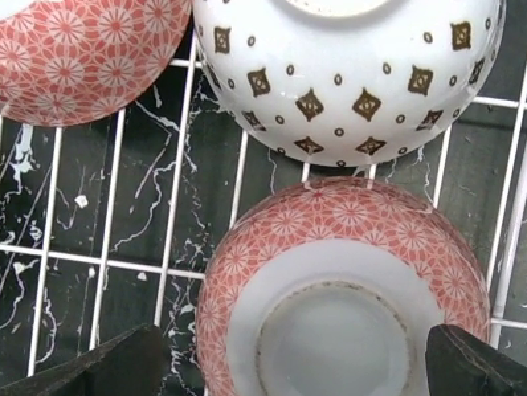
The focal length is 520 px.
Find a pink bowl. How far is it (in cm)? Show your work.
Position in the image: (355, 236)
Edge pixels: (209, 264), (422, 365)
Span in the image = √((422 - 209)² + (365 - 264)²) = 236 px
Real span ≈ 7.9 cm
Distance from the camera = focal length · real span / span in the image = 520 · 7.9 / 236 = 17.4 cm
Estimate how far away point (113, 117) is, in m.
0.257
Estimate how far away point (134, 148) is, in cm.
25.7
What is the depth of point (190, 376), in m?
0.265
